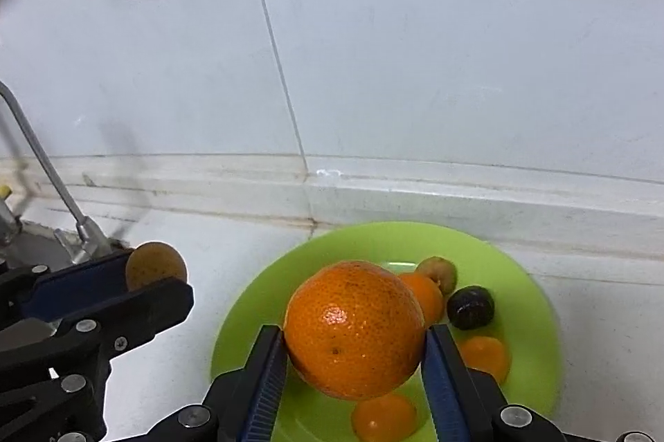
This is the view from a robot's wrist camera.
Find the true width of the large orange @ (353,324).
Just about 4 centimeters.
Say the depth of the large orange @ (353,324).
It's roughly 11 centimeters from the lens.
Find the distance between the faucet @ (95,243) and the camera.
That's 37 centimeters.
